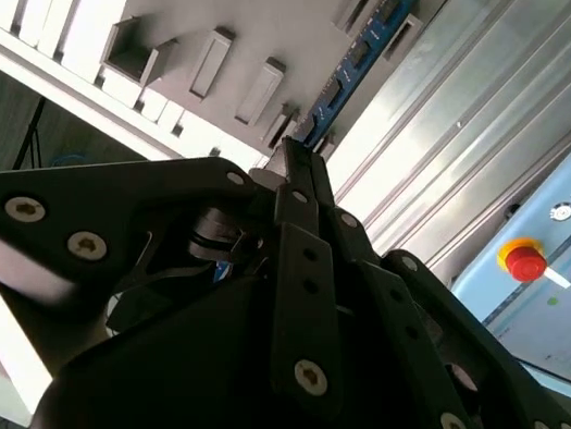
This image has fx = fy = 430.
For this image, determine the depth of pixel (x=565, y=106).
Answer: 34.9cm
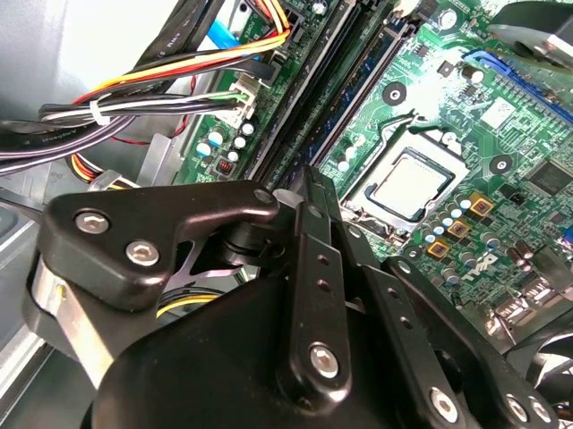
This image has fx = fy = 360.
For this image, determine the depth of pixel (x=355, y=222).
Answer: 21.9cm
